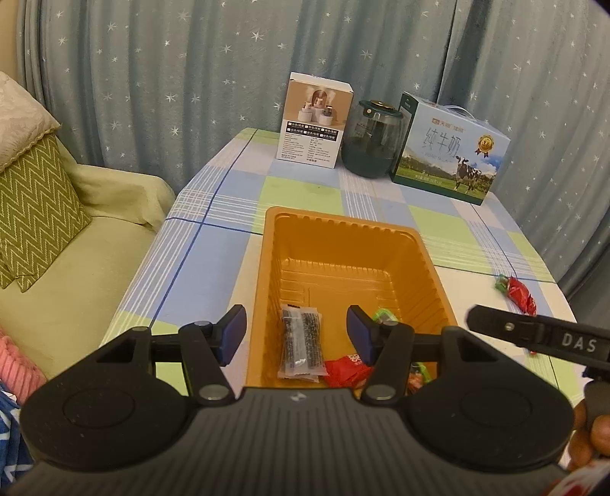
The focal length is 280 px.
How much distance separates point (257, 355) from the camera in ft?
0.700

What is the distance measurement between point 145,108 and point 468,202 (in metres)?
1.037

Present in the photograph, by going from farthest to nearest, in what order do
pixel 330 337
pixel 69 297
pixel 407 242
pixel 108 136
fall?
pixel 108 136
pixel 69 297
pixel 407 242
pixel 330 337

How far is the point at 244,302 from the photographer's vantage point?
0.328m

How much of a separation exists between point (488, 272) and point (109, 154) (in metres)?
1.216

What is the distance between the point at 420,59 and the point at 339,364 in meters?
0.712

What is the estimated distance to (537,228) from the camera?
951 mm

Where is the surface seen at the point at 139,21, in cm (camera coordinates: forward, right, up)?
(59.0, -50.4, 70.0)

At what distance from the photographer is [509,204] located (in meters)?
0.845

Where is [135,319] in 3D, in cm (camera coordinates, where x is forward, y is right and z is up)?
(27.8, -18.4, -8.7)

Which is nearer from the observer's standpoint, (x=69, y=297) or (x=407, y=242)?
(x=407, y=242)

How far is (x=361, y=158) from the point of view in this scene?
60.0cm

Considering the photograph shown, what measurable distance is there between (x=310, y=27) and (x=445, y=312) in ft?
2.424

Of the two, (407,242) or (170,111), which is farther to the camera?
(170,111)

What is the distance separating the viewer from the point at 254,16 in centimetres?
58.3

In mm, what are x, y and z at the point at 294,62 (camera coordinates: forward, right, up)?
(673, -10, 491)

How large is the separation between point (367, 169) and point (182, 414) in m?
0.622

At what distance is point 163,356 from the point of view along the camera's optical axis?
85mm

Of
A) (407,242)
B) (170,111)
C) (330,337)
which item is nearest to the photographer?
(330,337)

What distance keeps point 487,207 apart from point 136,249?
3.391ft

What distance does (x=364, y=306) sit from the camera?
0.351 meters

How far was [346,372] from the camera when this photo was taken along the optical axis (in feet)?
0.833
